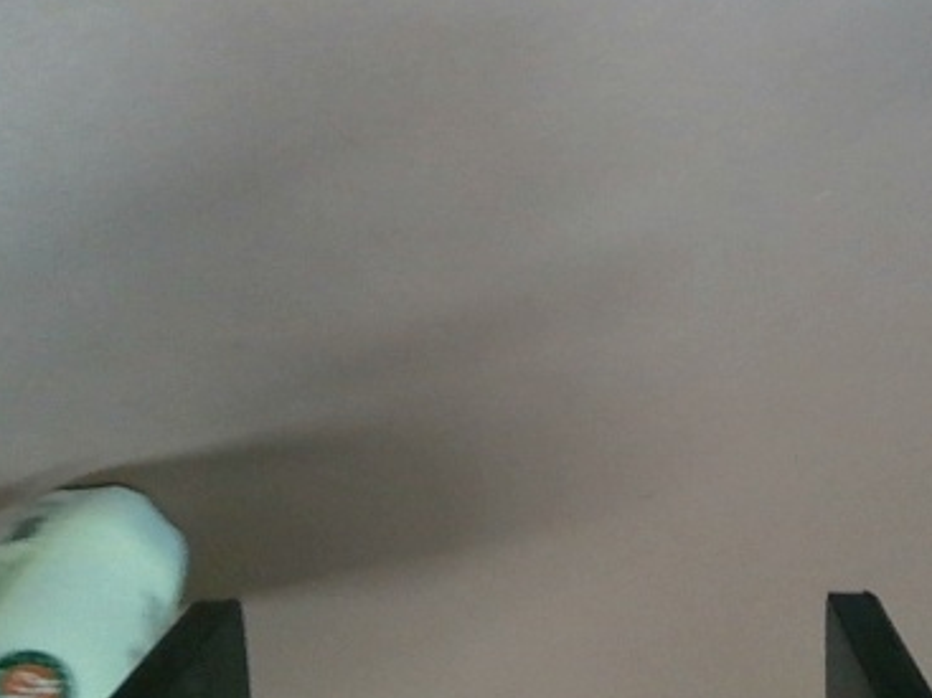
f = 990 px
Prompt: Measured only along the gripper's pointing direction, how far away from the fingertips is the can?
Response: 17.2 cm.

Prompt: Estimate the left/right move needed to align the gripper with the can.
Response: 17.7 cm left.

